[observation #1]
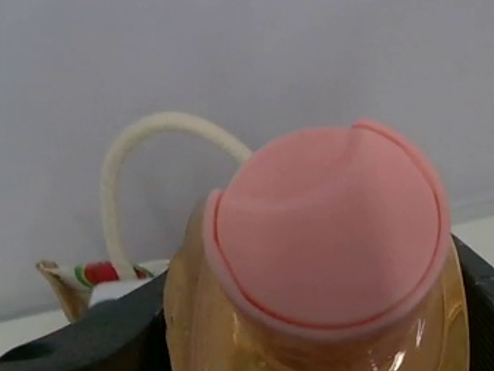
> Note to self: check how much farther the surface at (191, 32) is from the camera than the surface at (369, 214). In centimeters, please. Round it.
25 cm.
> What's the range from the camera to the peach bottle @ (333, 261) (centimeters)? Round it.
7 cm.
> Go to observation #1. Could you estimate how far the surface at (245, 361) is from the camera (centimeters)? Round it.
9 cm.
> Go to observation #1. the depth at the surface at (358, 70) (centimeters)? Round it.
35 cm.
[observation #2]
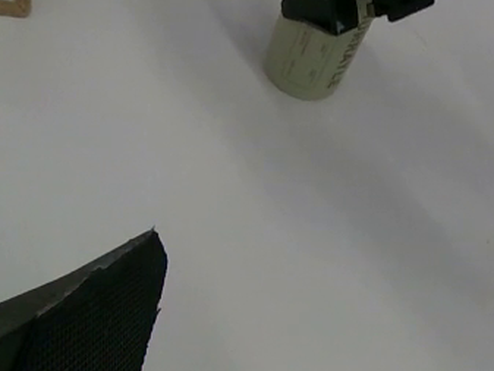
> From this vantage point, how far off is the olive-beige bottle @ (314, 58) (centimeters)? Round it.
44 cm.
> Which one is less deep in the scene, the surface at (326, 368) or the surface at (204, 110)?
The surface at (326, 368).
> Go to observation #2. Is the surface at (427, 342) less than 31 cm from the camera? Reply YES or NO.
NO.
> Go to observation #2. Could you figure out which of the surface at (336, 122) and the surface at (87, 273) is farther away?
The surface at (336, 122).
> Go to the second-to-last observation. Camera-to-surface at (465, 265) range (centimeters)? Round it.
11 cm.
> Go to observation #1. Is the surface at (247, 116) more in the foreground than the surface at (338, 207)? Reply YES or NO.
NO.
